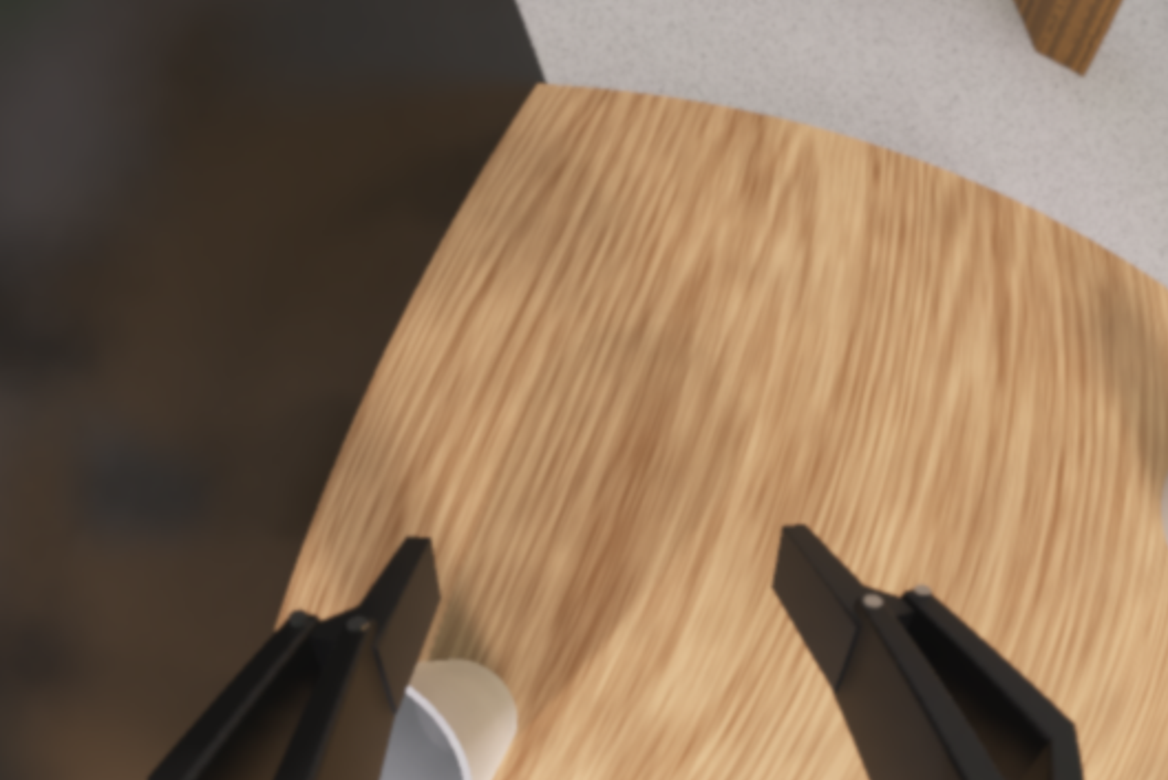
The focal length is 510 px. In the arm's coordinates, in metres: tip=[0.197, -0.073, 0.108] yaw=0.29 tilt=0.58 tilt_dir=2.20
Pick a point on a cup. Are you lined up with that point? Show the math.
Cup: pixel (431, 763)
Where the gripper would land: (639, 560)
Gap right in the image ~ -0.102 m
Gap up in the image ~ -0.108 m
Image right, in the arm's axes = (cos(yaw), sin(yaw)) = (cos(0.29), sin(0.29)) = (0.958, 0.286)
Image up, in the arm's axes = (-sin(yaw), cos(yaw)) = (-0.286, 0.958)
Move = gap right * image right + gap up * image up = -0.102 * (0.958, 0.286) + (-0.108) * (-0.286, 0.958) = (-0.067, -0.133) m
Goal = tip + move = (0.197, -0.073) + (-0.067, -0.133) = (0.130, -0.206) m
Distance to move = sqrt((-0.067)**2 + (-0.133)**2) = 0.149 m
Lined up (within 0.02 m)? 0.149 >= 0.02, so no
